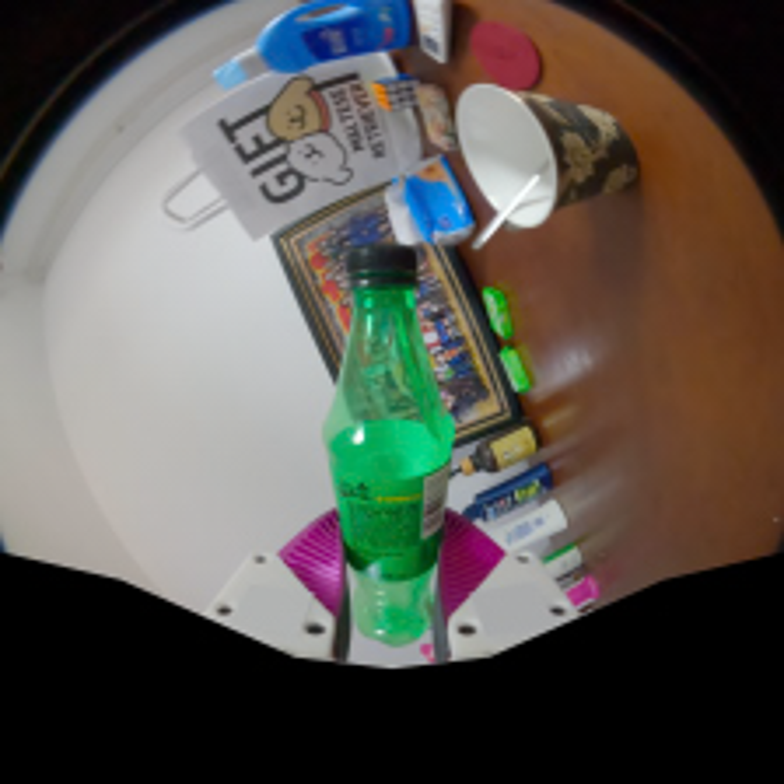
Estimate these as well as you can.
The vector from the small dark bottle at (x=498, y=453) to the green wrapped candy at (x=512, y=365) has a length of 0.175 m.
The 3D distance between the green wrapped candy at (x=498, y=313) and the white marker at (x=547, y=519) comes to 0.446 m.
